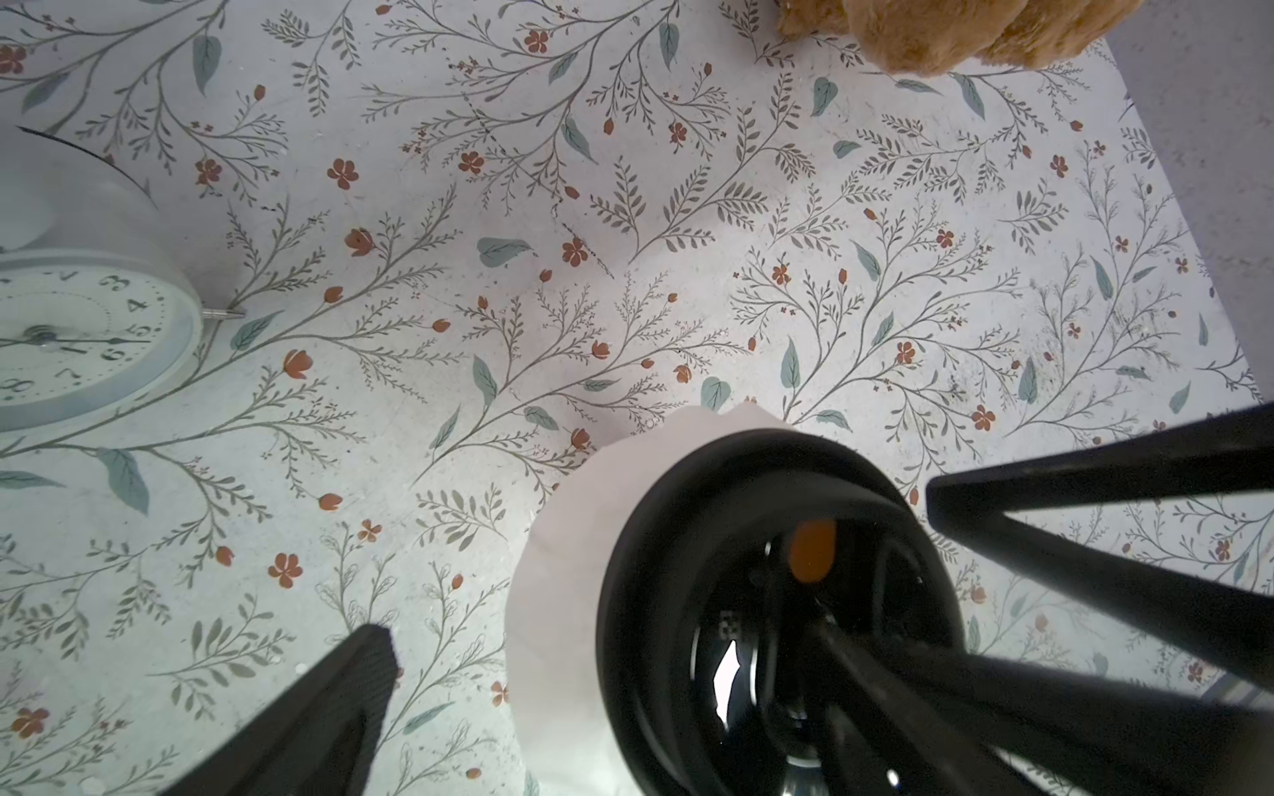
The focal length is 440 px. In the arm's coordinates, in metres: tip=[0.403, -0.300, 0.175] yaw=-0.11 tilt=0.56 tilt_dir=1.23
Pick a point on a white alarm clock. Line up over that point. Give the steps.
White alarm clock: at (99, 302)
Where the gripper would land: (565, 510)
Offset right in the picture ≈ -0.195 m
Offset up in the picture ≈ 0.092 m
Picture right, in the arm's axes = (cos(yaw), sin(yaw)) = (cos(-0.11), sin(-0.11)) = (0.994, -0.110)
Picture up, in the arm's axes = (-sin(yaw), cos(yaw)) = (0.110, 0.994)
Move = offset right · picture right + offset up · picture up = -0.195 · (0.994, -0.110) + 0.092 · (0.110, 0.994) = (-0.184, 0.113) m
Target = tip + move = (0.403, -0.300) + (-0.184, 0.113) = (0.219, -0.187) m
Length of the move = √((-0.184)² + 0.113²) = 0.216 m
Lined up already (within 0.02 m)? 0.216 ≥ 0.02, so no
